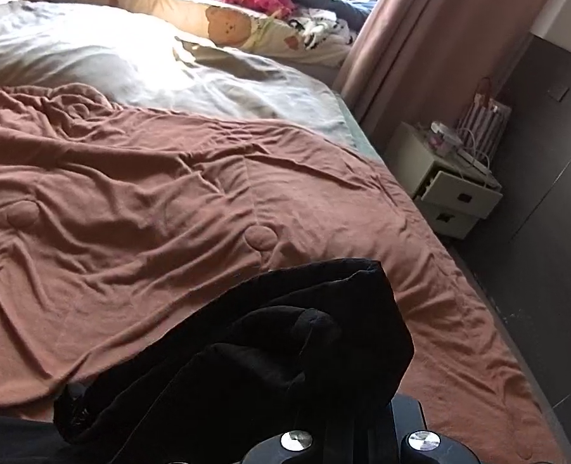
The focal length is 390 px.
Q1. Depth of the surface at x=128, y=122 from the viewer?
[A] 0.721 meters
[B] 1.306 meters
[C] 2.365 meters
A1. [A]

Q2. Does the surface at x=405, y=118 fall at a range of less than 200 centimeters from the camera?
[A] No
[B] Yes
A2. [B]

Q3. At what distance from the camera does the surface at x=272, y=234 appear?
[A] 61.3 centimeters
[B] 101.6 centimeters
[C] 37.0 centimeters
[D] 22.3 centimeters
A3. [A]

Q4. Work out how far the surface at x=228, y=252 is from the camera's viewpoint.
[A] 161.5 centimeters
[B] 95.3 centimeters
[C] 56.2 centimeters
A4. [C]

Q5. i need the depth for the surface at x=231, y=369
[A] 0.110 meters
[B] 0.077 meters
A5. [A]

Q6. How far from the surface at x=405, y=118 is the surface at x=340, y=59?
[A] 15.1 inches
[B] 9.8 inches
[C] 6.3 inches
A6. [A]

